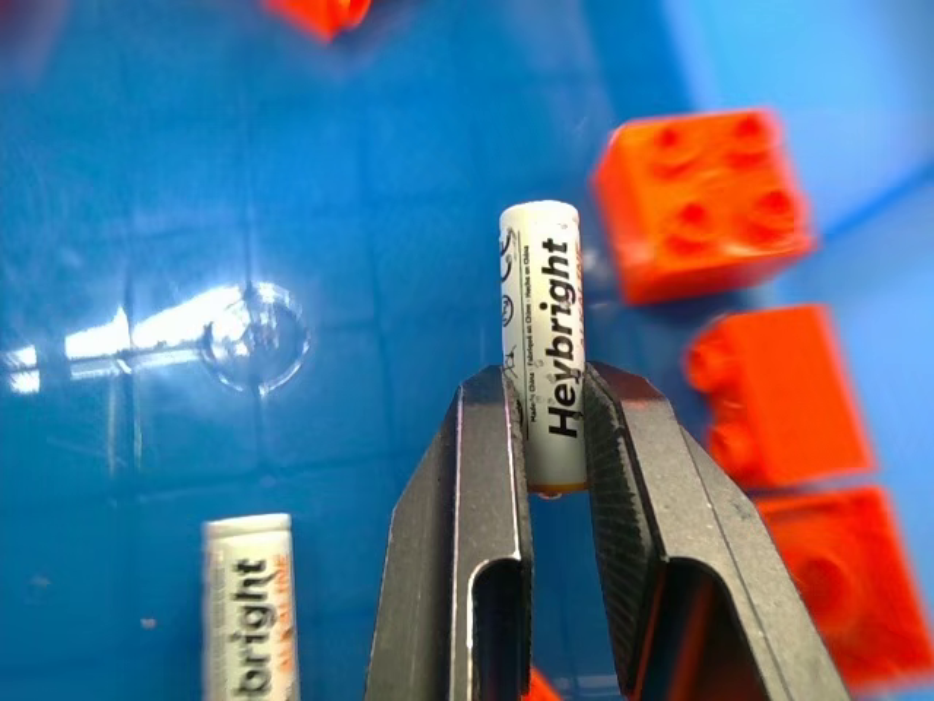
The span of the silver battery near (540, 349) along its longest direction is 2.0 in.
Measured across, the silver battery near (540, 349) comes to 0.5 in.
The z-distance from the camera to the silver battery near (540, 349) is 3.7 in.
